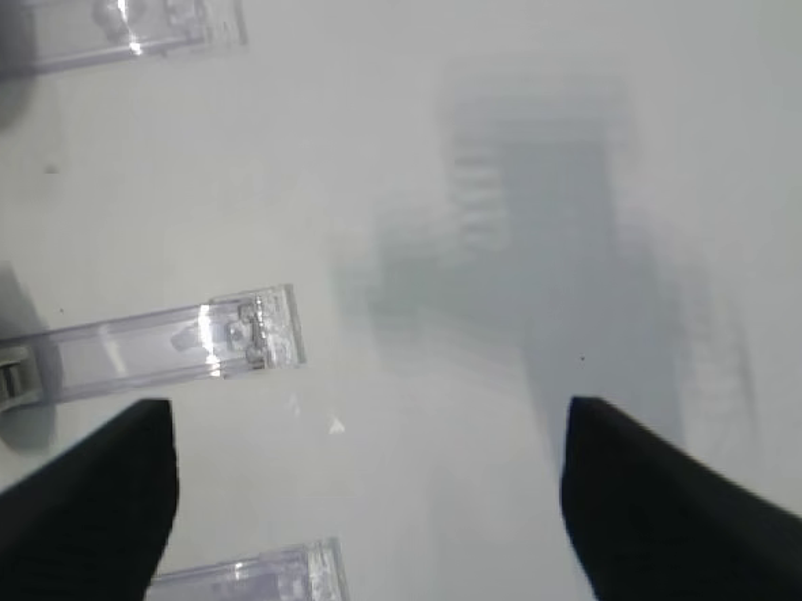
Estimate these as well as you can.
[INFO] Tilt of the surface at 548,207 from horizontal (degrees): 0
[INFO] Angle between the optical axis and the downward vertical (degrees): 6
